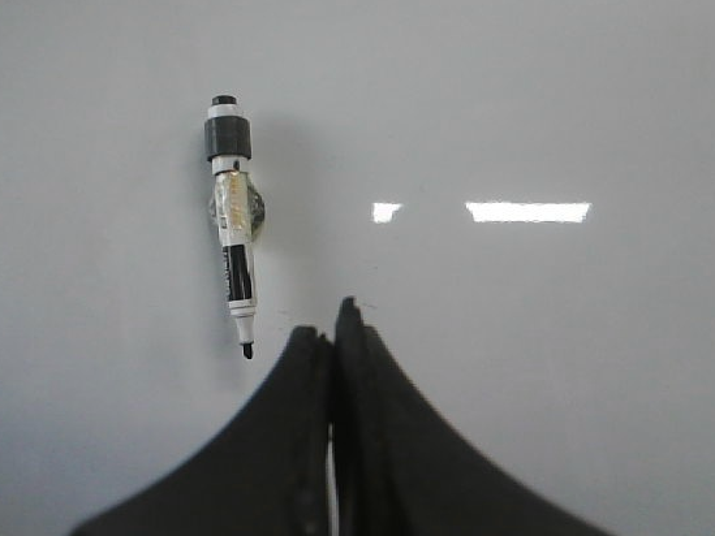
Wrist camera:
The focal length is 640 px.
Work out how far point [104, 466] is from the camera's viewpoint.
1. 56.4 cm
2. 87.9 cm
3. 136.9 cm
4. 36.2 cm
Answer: 4
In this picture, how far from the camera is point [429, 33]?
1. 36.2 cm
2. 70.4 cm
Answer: 1
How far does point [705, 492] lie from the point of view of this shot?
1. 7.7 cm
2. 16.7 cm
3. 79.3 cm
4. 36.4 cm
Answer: 4
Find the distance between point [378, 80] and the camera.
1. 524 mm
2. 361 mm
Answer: 2
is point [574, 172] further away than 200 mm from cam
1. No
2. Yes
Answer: 2
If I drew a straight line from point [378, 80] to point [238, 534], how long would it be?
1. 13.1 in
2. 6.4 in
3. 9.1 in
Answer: 1
